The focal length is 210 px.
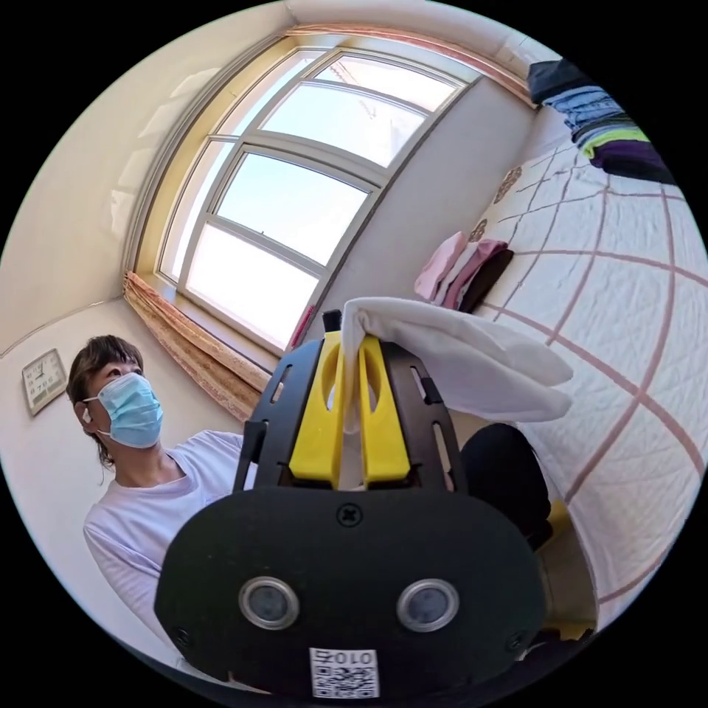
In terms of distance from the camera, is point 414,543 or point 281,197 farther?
point 281,197

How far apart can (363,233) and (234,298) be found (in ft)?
3.316

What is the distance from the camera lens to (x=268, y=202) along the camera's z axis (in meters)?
1.039

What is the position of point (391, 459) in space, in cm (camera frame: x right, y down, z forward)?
(1.2, 3.2, 6.3)

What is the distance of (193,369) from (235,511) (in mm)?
1246

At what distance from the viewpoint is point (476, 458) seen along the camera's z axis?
0.305 meters

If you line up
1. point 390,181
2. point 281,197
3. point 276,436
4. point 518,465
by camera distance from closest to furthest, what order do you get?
point 276,436
point 518,465
point 390,181
point 281,197

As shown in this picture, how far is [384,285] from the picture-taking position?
3.386ft

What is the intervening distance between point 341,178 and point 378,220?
42.1 centimetres

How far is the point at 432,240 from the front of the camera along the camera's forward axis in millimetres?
894

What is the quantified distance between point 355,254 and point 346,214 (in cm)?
31.6

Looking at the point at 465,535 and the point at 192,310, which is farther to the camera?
the point at 192,310

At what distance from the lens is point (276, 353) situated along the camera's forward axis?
1.370m

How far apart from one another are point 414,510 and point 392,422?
0.033 m

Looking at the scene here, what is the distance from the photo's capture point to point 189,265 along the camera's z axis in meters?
1.217

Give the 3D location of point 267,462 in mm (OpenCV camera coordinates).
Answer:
(-29, 33, 60)

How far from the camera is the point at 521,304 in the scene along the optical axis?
0.344 metres

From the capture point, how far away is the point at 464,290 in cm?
53.2

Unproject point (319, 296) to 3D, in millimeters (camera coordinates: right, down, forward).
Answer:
(-192, -365, 1120)

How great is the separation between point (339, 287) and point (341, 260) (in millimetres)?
144

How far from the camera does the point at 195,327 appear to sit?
1008mm

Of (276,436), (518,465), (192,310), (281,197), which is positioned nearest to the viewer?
(276,436)

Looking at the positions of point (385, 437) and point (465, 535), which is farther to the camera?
point (385, 437)
